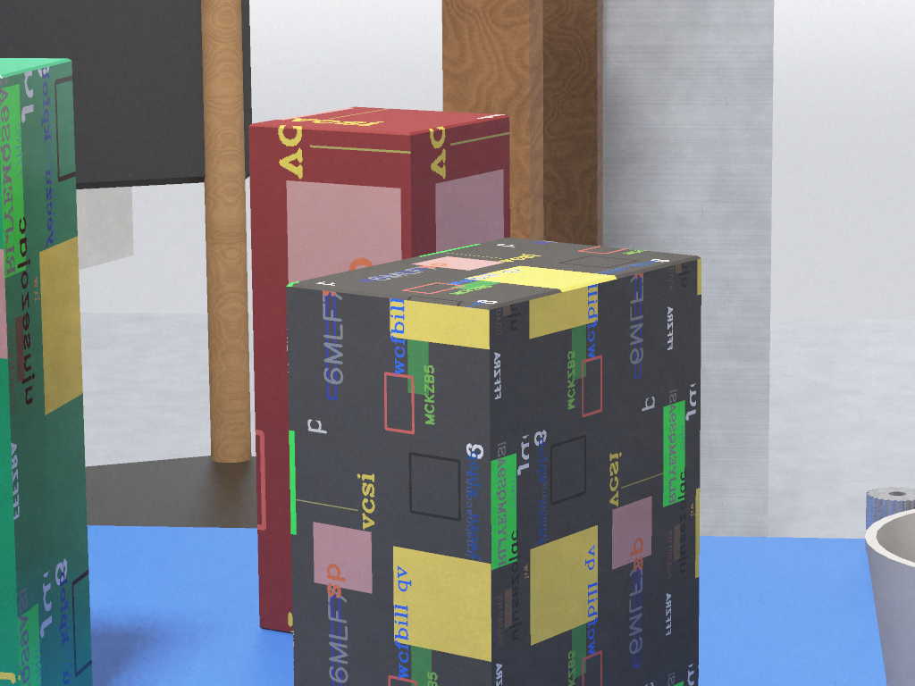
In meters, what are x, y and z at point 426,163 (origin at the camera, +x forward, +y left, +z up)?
(0.928, 0.010, 0.059)

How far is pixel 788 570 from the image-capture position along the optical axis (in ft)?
3.455

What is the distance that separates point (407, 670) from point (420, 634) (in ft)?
0.037

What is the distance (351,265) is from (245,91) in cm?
100.8

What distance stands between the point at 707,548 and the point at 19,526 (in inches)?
13.36

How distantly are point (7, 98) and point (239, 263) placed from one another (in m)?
1.125

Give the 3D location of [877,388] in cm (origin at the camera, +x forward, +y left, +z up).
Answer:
(451.1, -66.9, -7.2)

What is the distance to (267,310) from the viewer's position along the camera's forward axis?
3.145ft

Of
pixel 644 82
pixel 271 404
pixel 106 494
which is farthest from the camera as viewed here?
pixel 644 82

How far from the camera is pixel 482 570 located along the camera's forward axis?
2.371 ft

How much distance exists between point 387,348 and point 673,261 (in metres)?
0.094

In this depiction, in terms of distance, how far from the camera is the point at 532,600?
738 millimetres

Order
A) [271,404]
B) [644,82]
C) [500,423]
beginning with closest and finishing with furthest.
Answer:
[500,423] < [271,404] < [644,82]

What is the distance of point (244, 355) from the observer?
1950 mm

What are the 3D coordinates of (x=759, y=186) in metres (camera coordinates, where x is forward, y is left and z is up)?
(3.247, -0.346, 0.180)

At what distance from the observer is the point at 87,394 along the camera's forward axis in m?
4.516

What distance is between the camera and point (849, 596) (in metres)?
1.017

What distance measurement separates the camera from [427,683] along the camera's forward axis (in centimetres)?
73.9

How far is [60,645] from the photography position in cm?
86.9

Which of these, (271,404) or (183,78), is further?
(183,78)

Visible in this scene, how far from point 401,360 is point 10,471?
6.07 inches

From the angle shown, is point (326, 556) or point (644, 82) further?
point (644, 82)
